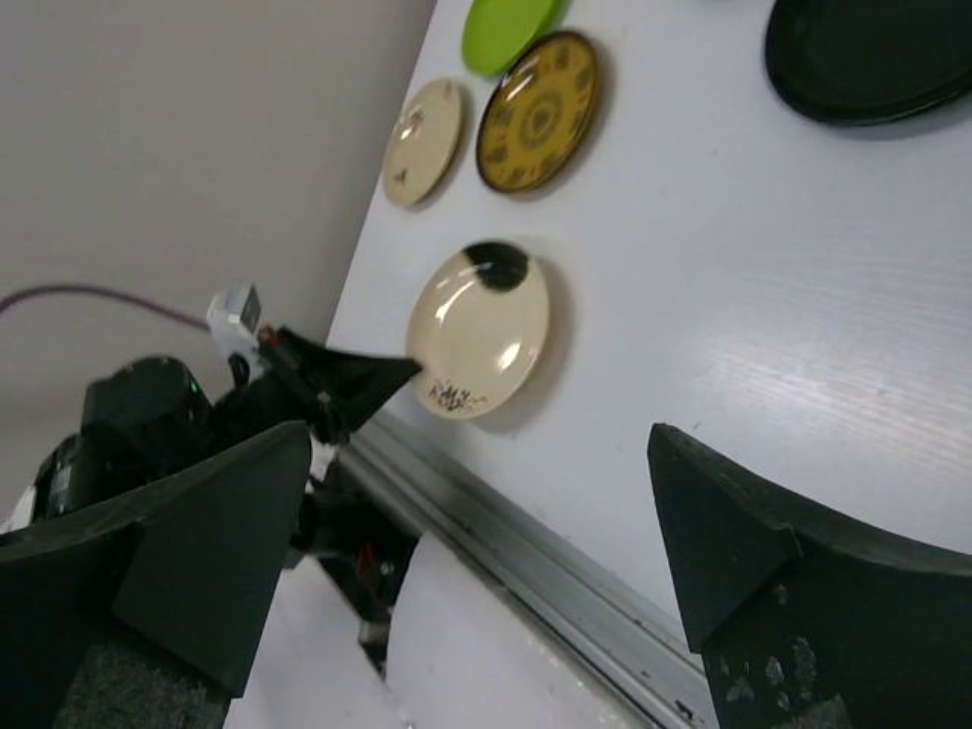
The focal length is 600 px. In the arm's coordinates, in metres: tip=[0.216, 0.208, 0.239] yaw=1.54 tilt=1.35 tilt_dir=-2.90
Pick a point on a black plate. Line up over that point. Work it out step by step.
Black plate: at (848, 61)
Spot straight below the gripper: (846, 505)
Error right in the image: about 0.049 m
Error up in the image: about 0.234 m
Image right, in the arm's axes = (cos(yaw), sin(yaw)) = (cos(1.54), sin(1.54)) = (0.031, 1.000)
Image up, in the arm's axes = (-sin(yaw), cos(yaw)) = (-1.000, 0.031)
Move = error right * image right + error up * image up = 0.049 * (0.031, 1.000) + 0.234 * (-1.000, 0.031) = (-0.232, 0.056) m
Goal = tip + move = (0.216, 0.208) + (-0.232, 0.056) = (-0.016, 0.264) m
Length of the move = sqrt((-0.232)^2 + 0.056^2) = 0.239 m
Lined up before the move (within 0.02 m)? 0.239 >= 0.02, so no
